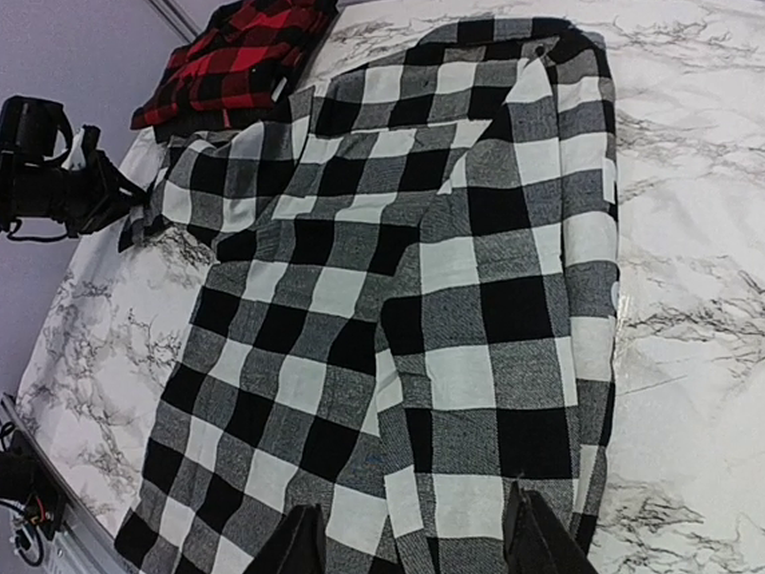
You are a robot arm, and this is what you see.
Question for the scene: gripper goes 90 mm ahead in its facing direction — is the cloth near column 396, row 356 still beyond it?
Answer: yes
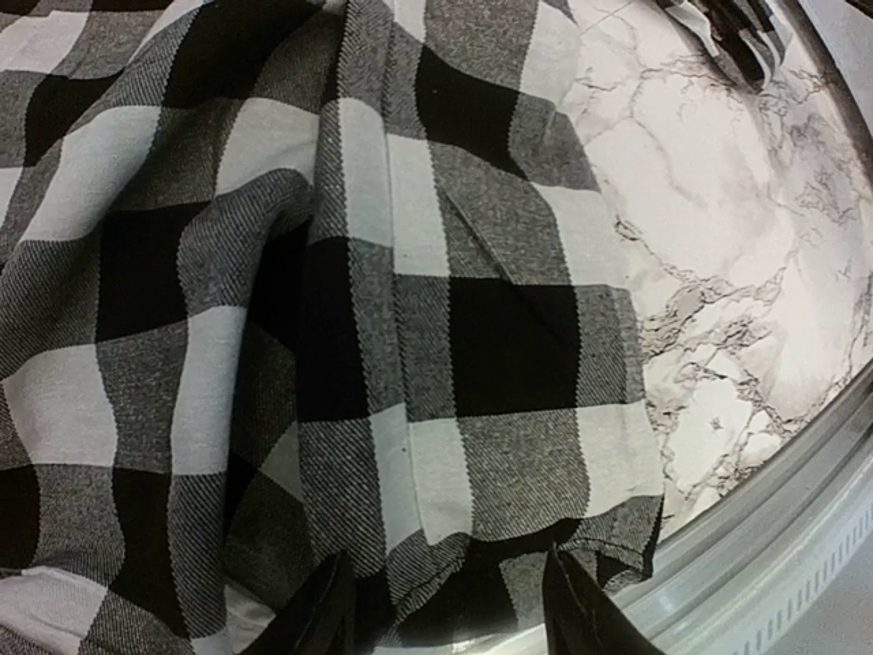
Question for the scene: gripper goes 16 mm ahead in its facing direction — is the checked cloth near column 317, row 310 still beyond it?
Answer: yes
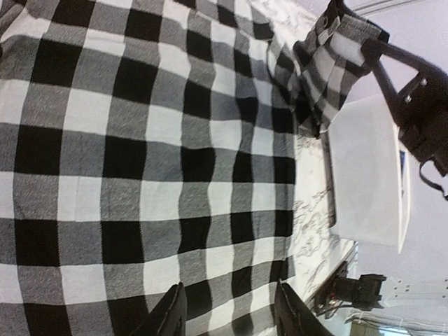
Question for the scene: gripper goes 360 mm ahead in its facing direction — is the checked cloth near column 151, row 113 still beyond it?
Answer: no
